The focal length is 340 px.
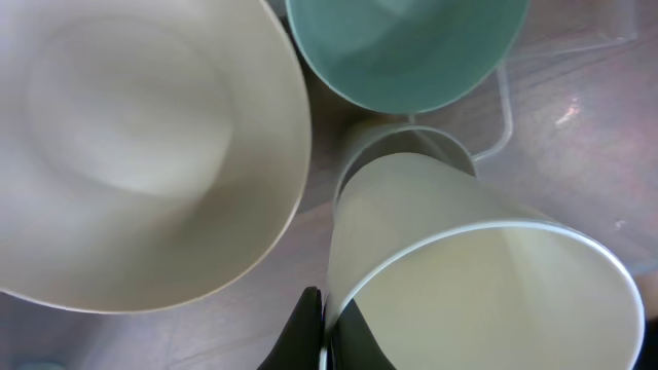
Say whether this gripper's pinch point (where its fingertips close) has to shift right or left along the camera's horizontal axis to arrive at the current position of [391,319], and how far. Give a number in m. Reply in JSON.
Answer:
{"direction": "right", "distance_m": 0.027}

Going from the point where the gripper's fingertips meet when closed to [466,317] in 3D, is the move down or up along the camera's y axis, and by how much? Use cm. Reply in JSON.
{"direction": "down", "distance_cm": 2.2}

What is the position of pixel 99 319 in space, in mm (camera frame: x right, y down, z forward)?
(-199, 115, 285)

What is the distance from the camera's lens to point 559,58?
0.243 meters

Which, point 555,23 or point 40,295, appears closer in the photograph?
point 40,295

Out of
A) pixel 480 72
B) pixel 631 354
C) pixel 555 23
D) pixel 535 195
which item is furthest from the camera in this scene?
pixel 535 195

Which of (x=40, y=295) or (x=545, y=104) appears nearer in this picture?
(x=40, y=295)

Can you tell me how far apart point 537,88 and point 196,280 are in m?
0.274

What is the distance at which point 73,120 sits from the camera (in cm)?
20.0

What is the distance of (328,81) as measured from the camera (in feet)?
0.555

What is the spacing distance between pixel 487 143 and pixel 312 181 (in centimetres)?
14.1

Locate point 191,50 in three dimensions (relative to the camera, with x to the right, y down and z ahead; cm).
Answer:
(-8.1, -7.9, 19.3)

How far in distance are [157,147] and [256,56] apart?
0.303ft

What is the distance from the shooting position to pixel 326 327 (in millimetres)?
78

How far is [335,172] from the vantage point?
0.839 feet

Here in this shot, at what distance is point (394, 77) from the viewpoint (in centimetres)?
20.5

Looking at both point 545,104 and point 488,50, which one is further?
point 545,104

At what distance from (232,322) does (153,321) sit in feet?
0.223

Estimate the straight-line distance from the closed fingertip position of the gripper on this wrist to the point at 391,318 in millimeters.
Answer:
61

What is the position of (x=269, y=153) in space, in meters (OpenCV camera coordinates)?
(-0.036, -0.019, 0.199)

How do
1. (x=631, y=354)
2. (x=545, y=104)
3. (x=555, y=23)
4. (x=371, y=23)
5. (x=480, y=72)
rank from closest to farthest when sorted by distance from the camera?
(x=631, y=354) < (x=480, y=72) < (x=371, y=23) < (x=555, y=23) < (x=545, y=104)

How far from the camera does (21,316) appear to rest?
27.5 centimetres

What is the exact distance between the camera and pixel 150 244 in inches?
8.48

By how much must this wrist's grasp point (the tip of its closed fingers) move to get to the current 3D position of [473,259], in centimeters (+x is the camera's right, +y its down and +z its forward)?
(6.6, 0.0, 5.5)

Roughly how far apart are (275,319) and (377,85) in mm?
223

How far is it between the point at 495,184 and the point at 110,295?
11.24 inches

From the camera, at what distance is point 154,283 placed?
20.2 cm
